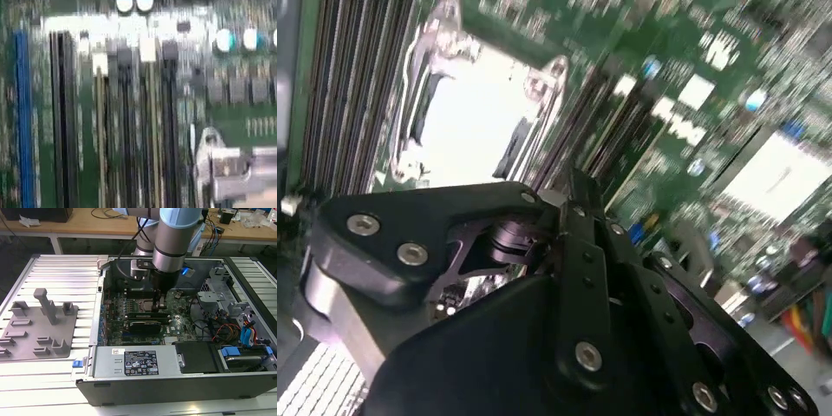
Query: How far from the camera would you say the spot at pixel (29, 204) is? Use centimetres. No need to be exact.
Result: 19cm
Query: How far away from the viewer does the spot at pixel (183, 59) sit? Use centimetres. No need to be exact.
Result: 20cm
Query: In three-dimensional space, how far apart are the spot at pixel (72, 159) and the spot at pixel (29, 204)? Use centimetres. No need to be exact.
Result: 3cm
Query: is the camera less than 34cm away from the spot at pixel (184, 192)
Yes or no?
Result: yes
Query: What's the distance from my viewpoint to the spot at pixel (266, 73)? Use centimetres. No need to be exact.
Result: 20cm
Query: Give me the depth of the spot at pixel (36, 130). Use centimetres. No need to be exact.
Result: 20cm
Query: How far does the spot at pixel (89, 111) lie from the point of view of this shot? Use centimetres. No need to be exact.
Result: 20cm
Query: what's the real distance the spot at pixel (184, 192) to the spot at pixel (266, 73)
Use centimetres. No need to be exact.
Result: 7cm
